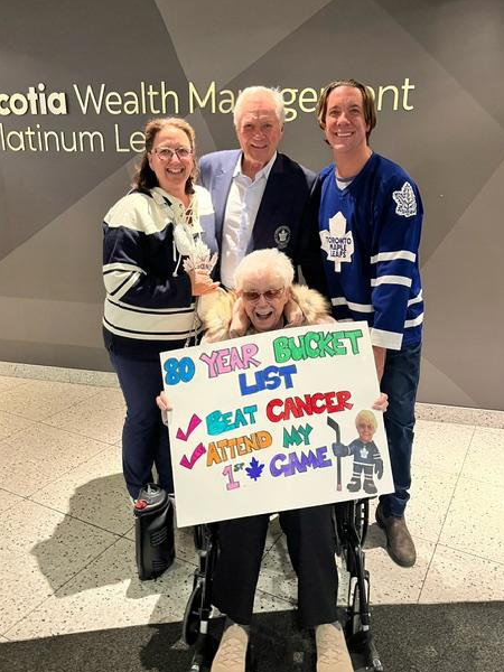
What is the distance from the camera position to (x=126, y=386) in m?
2.16

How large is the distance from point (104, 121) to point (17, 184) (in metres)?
0.84

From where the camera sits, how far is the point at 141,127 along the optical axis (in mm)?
3517

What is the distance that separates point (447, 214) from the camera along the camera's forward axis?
3.13 metres

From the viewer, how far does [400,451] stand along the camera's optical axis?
2.22m

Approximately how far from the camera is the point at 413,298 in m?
2.04

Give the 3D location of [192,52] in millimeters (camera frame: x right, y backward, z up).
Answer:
(-356, -3282, 1688)

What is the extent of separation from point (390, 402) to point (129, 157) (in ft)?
7.95

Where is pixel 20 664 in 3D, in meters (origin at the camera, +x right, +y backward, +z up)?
(-0.73, -1.73, -1.04)

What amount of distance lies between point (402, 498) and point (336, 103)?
5.14ft

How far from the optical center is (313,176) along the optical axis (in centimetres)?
213

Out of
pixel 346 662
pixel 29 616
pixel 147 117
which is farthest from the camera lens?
pixel 147 117

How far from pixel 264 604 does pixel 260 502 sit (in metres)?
0.65

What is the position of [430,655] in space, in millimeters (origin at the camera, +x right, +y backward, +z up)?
(568, -1753, -1017)

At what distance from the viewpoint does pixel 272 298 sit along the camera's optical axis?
170 centimetres

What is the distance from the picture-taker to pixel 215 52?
3238 millimetres

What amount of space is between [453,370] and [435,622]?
178 cm

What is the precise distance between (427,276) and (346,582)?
1868mm

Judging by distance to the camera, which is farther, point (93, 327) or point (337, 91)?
point (93, 327)

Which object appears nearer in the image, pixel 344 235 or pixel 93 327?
pixel 344 235

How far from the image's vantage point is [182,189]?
2.05 m

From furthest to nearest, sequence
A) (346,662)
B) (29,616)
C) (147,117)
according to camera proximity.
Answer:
(147,117) > (29,616) > (346,662)

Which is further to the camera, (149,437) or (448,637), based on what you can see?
(149,437)
